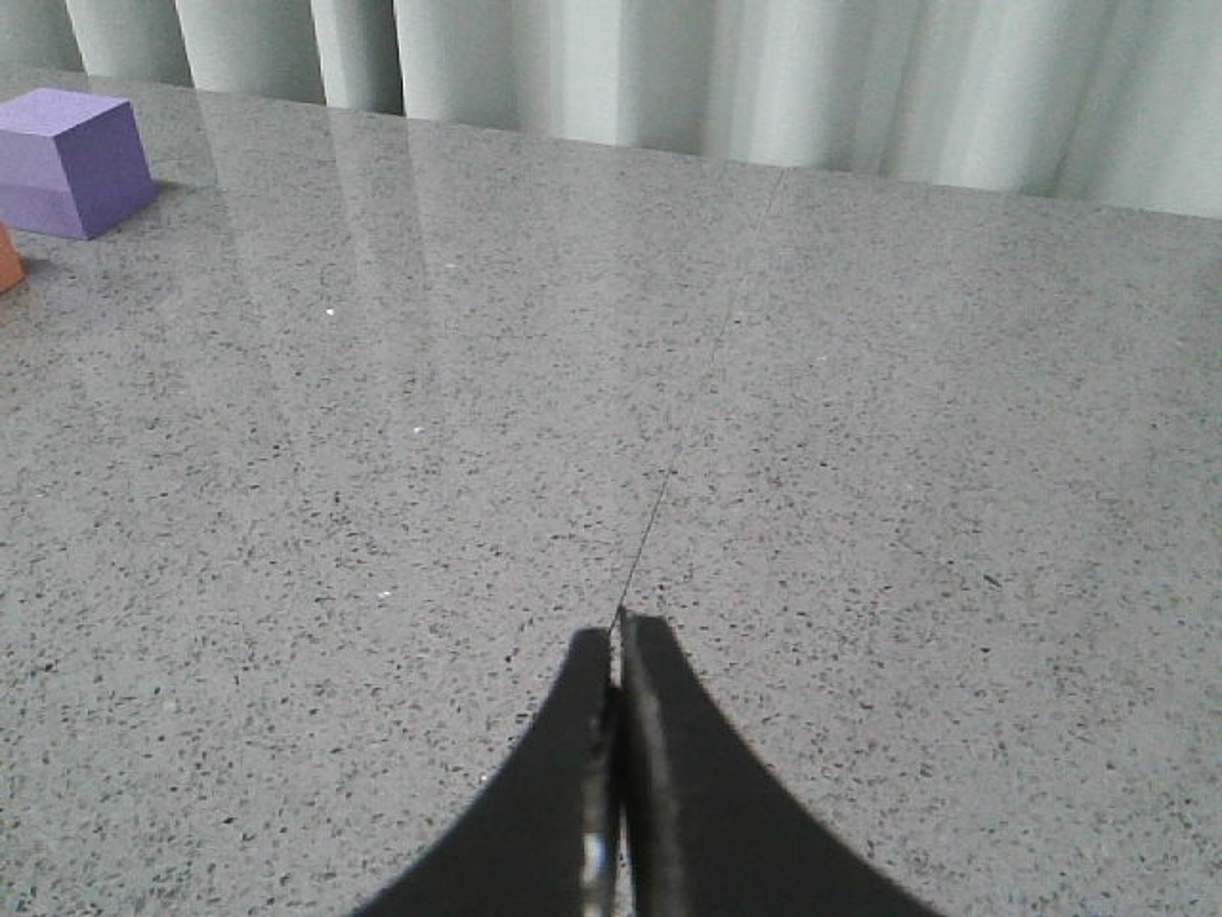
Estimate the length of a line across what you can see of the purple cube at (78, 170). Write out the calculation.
True size ≈ 8.3 cm
Endpoints: (78, 92), (78, 237)
Size in the image = 237 - 92 = 145 px
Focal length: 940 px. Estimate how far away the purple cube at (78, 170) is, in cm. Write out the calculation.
Distance = focal length · true size / size in the image = 940 · 8.3 / 145 = 53.8 cm
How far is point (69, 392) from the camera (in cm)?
41.3
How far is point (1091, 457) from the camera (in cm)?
39.5
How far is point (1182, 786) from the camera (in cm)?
27.5
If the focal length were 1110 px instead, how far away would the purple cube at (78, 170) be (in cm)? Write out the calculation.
Distance = focal length · true size / size in the image = 1110 · 8.3 / 145 = 63.5 cm
